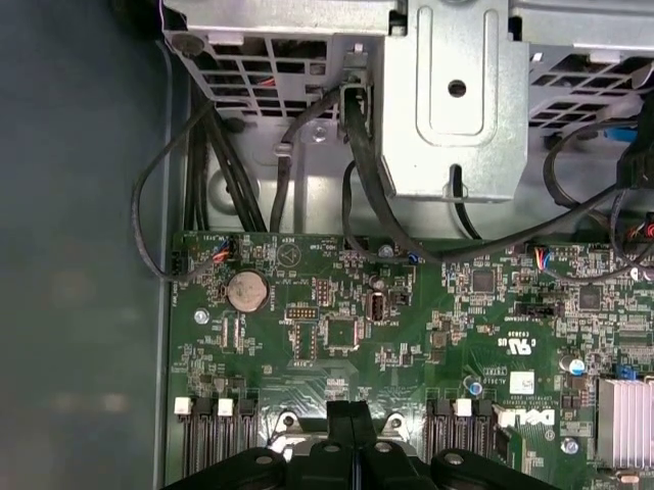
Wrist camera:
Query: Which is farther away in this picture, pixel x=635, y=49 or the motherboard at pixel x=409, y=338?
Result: the motherboard at pixel x=409, y=338
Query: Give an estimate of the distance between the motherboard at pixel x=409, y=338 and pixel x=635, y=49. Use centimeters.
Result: about 15.0 cm
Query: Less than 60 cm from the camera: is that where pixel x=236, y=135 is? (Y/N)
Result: Y
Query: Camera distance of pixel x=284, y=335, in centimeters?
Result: about 21.0 cm
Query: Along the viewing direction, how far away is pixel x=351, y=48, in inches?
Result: about 5.6 in
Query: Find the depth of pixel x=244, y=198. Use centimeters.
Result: about 22.1 cm
